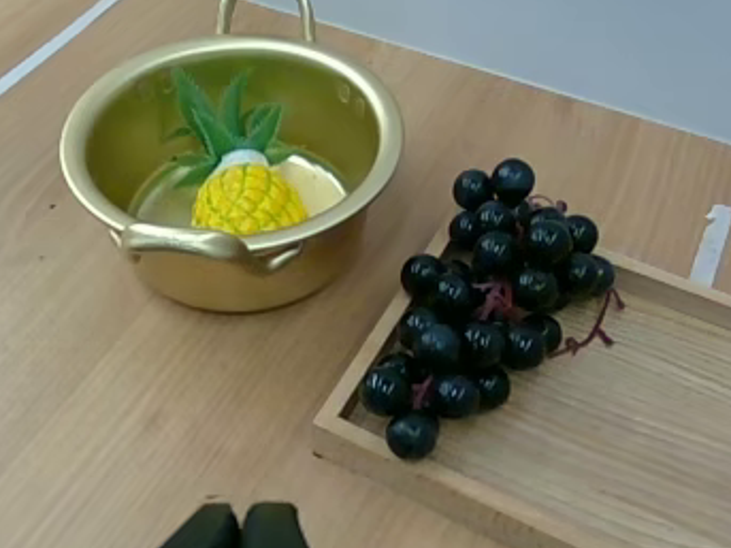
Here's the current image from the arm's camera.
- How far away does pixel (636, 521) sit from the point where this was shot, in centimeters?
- 33.6 cm from the camera.
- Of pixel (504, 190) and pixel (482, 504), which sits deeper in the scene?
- It's pixel (504, 190).
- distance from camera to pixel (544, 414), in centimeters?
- 37.1 cm or so.
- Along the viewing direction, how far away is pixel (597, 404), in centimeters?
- Roughly 37.5 cm from the viewpoint.
